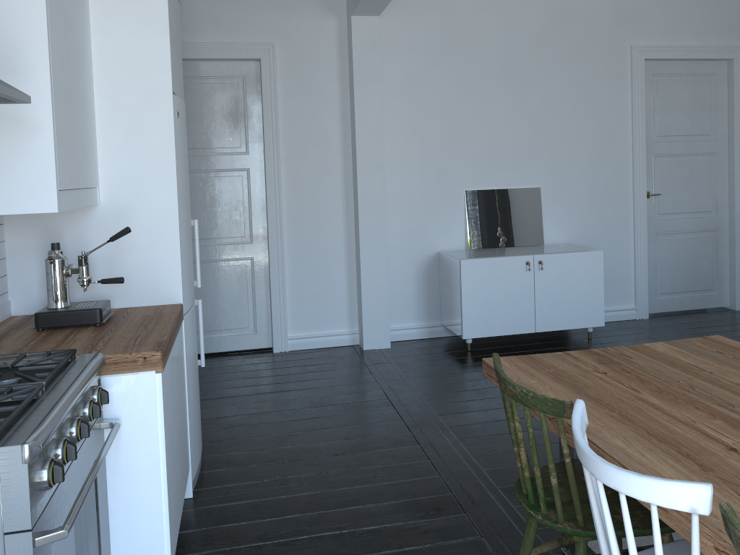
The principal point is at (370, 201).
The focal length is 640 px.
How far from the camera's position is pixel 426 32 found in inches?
209

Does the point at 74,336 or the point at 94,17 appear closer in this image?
the point at 74,336

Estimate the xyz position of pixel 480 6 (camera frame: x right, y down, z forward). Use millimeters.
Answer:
(940, -1651, 5394)

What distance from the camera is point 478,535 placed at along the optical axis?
2.47 m

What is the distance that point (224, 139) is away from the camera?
5.06m

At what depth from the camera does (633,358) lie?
232 cm

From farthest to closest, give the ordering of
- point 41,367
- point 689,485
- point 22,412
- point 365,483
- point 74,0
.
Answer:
1. point 365,483
2. point 74,0
3. point 41,367
4. point 22,412
5. point 689,485

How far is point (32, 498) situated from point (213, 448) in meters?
2.14

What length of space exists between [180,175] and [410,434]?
6.04ft

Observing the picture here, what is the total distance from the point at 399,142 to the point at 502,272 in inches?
53.3

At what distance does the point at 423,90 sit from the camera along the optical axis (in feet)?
17.5

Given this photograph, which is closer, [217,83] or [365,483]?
[365,483]

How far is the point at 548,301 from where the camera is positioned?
5014 mm

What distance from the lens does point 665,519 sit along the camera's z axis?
1.36 metres

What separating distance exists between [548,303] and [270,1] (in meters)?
3.25

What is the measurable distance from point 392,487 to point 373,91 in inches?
120

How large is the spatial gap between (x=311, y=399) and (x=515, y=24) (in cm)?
352

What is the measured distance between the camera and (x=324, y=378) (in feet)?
14.6

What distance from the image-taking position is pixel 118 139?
2727 millimetres

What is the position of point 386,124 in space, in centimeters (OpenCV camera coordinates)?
(13, -64, 527)

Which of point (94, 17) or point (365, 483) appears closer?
point (94, 17)

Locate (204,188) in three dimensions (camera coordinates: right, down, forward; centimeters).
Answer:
(-131, -11, 505)

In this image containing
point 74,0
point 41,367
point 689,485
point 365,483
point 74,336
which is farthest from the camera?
point 365,483
